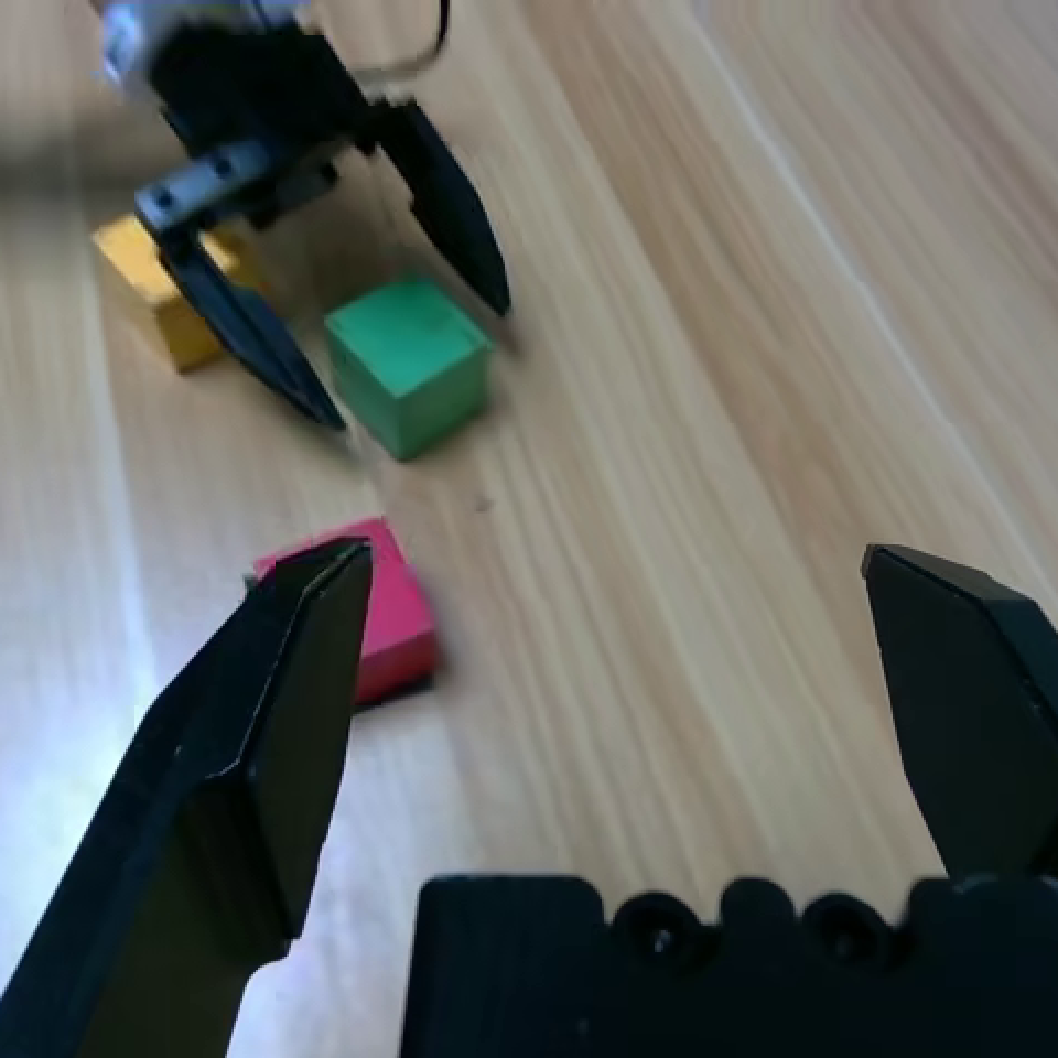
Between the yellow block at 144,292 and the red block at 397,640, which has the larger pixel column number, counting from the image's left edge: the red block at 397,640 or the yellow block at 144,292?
the red block
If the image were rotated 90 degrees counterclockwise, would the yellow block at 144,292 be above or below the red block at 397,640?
below
